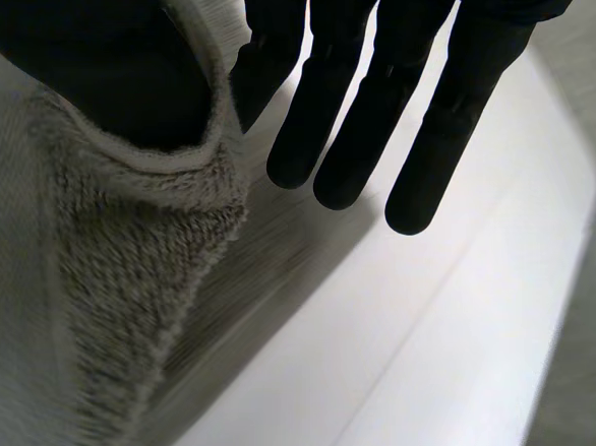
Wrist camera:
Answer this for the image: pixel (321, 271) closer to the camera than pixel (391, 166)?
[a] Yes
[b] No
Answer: a
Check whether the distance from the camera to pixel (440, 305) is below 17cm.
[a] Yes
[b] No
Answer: b
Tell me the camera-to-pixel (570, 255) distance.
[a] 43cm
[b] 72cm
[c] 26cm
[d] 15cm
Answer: a
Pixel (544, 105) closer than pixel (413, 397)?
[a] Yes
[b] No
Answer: b
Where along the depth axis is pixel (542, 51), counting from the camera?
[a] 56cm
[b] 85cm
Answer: a
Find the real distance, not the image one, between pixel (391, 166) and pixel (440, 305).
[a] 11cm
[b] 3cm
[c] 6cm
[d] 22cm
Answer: a
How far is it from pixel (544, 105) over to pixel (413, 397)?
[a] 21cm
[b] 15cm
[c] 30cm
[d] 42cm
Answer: d
